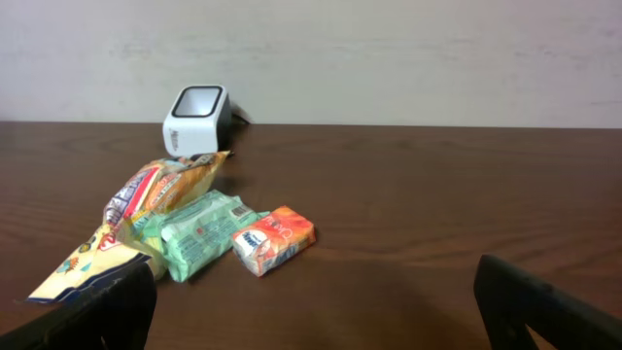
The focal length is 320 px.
To tow the green pack toward the nearer side edge of the picture, do you pull it right?
no
Which edge of the photo, right or left, is the green pack nearer to?
left
